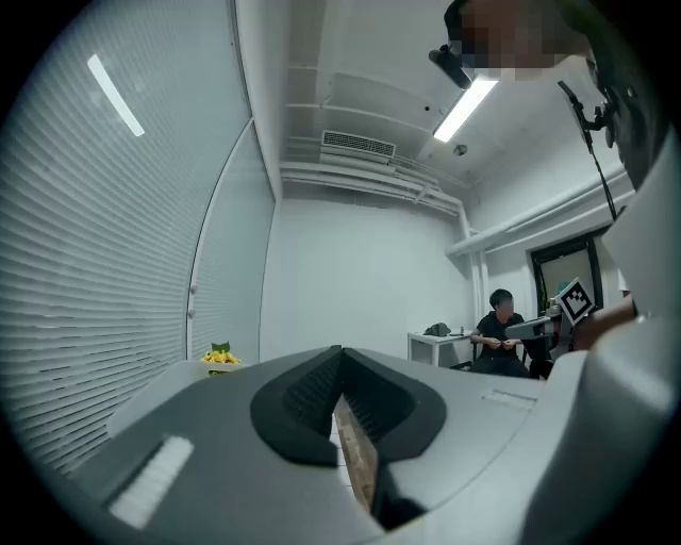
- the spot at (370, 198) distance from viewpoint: 2.64m.
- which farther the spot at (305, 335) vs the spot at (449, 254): The spot at (449, 254).
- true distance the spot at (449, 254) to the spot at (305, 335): 2.87m.
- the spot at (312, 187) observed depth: 2.43m.
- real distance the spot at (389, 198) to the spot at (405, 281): 1.56m.
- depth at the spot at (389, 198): 2.75m.
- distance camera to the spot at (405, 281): 2.35m.
